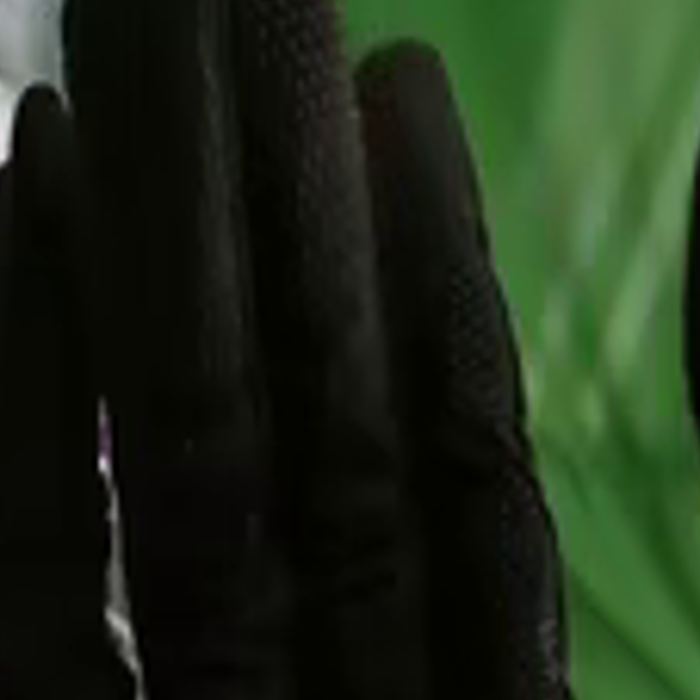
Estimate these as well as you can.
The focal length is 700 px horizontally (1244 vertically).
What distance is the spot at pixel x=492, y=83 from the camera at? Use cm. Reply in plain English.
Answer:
The spot at pixel x=492, y=83 appears at a camera distance of 135.7cm.
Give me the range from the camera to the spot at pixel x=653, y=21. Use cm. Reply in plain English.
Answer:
Along the camera's viewing axis, the spot at pixel x=653, y=21 is 128.1cm out.
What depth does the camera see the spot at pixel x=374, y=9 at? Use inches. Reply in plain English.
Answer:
The spot at pixel x=374, y=9 has a depth from the camera of 54.3in.
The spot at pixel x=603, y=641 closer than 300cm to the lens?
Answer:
Yes.
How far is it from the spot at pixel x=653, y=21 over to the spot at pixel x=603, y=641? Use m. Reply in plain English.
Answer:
The estimated distance from the spot at pixel x=603, y=641 to the spot at pixel x=653, y=21 is 0.681m.
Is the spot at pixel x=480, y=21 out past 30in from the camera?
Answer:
Yes.
